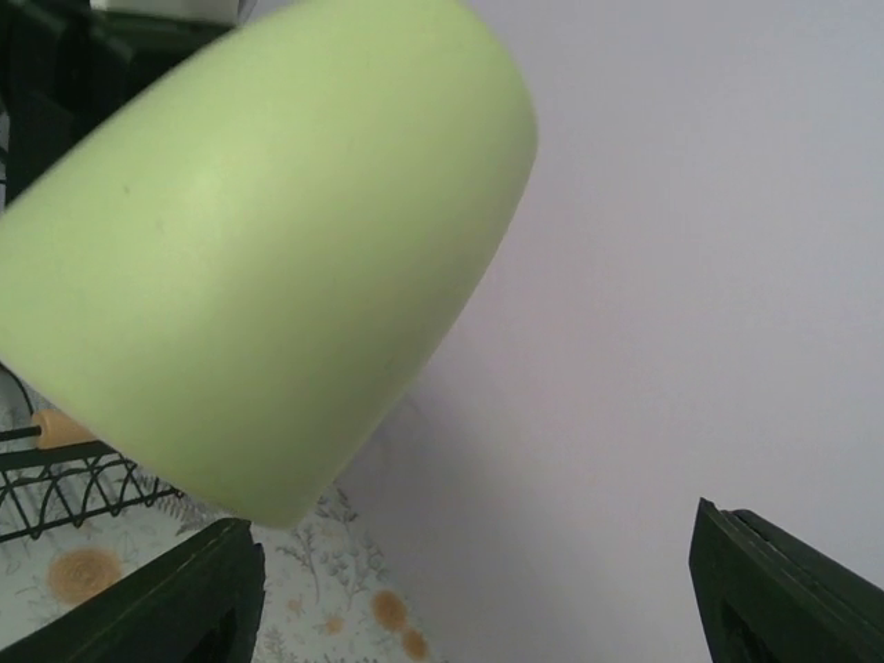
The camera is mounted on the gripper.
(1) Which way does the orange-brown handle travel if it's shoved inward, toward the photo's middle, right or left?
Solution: right
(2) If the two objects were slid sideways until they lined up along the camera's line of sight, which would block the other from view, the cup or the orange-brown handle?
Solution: the cup
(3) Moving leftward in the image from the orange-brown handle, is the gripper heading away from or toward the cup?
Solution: away from
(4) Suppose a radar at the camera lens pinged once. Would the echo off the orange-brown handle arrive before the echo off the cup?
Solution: no
